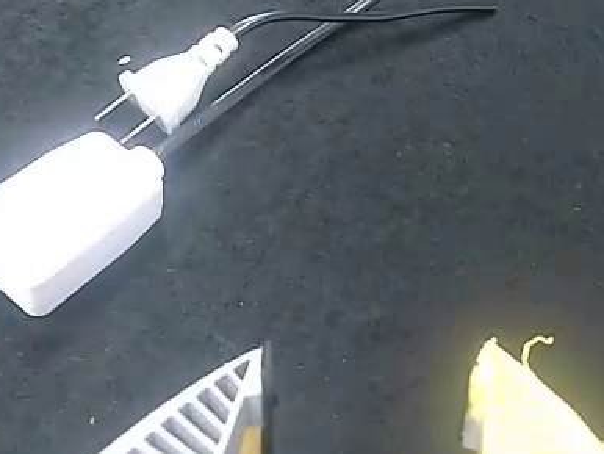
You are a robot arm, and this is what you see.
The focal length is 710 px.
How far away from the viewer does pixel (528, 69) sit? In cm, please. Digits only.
30.0
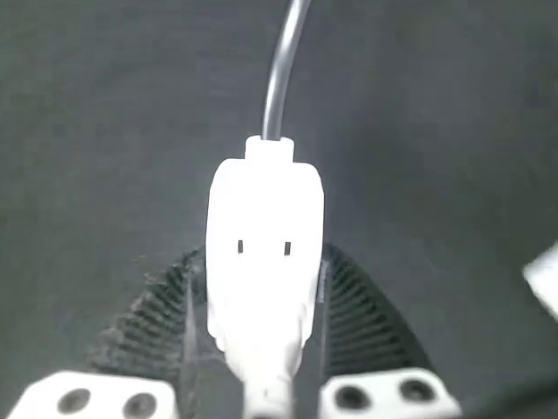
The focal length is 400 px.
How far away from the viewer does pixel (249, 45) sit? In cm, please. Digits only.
15.2
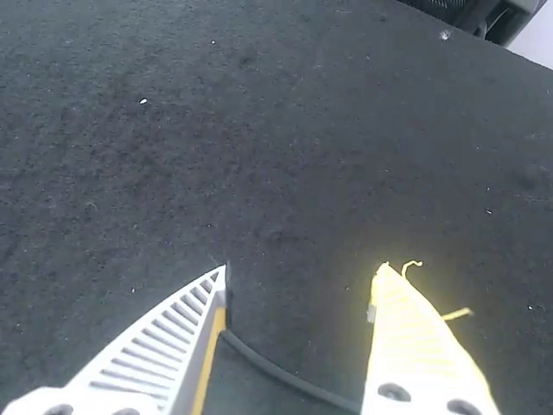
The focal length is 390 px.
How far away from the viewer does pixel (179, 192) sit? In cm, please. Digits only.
22.6
